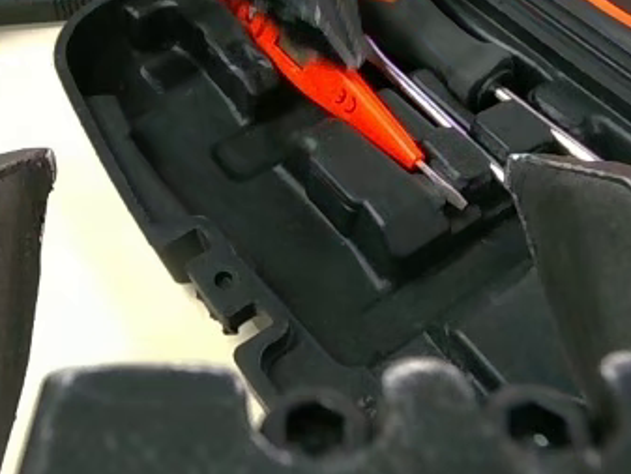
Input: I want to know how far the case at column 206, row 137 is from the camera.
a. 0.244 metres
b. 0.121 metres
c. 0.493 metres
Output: a
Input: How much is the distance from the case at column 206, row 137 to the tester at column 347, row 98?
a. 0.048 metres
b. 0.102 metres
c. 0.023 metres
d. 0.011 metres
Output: a
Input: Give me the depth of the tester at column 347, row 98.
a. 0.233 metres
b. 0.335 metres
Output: a
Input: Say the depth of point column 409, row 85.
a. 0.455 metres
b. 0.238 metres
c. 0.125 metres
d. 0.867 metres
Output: b
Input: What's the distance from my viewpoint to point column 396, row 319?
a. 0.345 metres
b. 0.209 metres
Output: b
